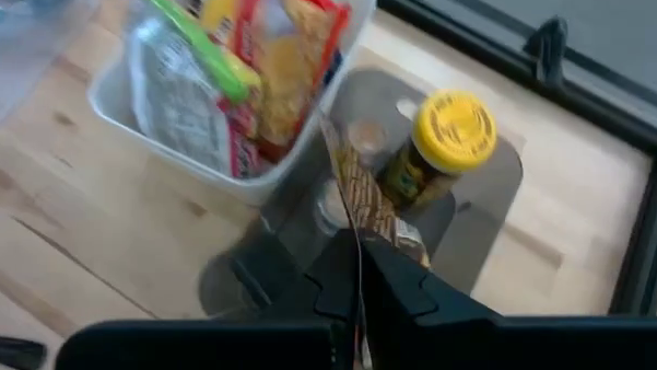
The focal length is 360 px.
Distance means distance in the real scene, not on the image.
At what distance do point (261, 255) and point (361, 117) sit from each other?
0.129 meters

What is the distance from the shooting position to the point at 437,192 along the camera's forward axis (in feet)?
0.788

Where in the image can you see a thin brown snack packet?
(363,195)

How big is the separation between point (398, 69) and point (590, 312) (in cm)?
27.4

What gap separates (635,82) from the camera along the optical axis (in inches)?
14.73

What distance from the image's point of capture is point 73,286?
0.871 ft

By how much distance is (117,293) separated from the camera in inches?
10.50

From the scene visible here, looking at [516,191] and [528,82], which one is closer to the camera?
[516,191]

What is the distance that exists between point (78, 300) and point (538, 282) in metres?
0.366

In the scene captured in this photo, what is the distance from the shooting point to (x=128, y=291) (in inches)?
10.55

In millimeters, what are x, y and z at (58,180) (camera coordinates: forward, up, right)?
(291, 4, -224)

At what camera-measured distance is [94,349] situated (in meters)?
0.035

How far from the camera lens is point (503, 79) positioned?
14.26 inches

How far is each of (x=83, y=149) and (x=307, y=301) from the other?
32.0 centimetres

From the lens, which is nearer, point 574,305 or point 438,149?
point 438,149

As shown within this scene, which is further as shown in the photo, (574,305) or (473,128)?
(574,305)

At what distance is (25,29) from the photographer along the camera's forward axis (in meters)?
0.328

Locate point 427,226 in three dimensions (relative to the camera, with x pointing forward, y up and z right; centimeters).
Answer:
(30.2, -3.5, 8.5)

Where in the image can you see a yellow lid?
(445, 146)
